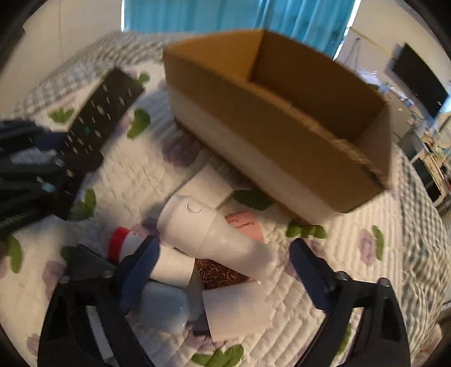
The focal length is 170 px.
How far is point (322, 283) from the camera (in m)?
0.065
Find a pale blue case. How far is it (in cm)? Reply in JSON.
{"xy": [163, 308], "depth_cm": 11.1}
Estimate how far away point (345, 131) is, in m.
0.212
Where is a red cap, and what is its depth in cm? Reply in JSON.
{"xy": [117, 244], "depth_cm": 11.7}
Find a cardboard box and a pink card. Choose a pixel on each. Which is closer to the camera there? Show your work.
Cardboard box: pixel (282, 124), depth ~ 9.2 cm
Pink card: pixel (245, 226), depth ~ 16.4 cm
Compare the depths: 9.2 < 16.4
Answer: cardboard box
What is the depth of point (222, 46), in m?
0.163
